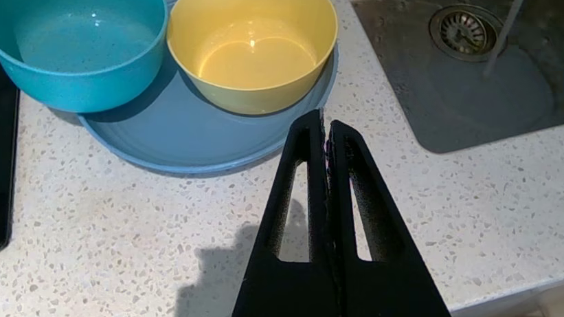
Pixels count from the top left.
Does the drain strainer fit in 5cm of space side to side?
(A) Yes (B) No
(B)
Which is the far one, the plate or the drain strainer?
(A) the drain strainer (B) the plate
(A)
